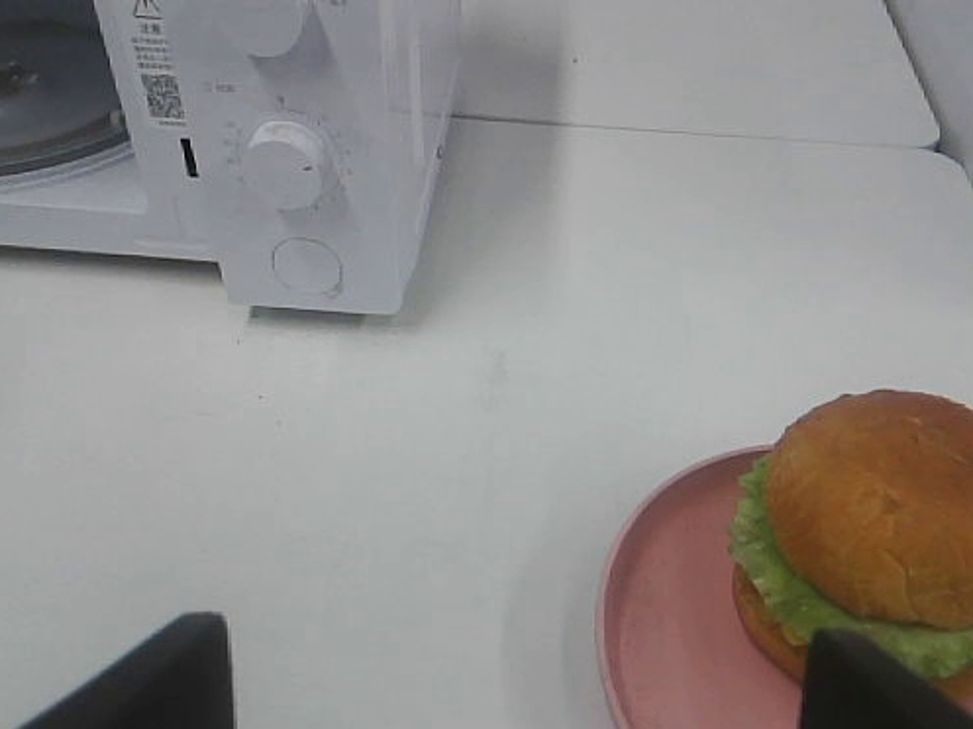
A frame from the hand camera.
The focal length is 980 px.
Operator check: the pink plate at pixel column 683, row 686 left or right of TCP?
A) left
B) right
B

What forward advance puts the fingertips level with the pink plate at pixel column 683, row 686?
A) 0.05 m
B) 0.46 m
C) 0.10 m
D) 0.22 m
D

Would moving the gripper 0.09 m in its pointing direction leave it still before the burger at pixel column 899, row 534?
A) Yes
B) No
A

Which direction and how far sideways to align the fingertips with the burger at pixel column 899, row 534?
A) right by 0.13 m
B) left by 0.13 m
A

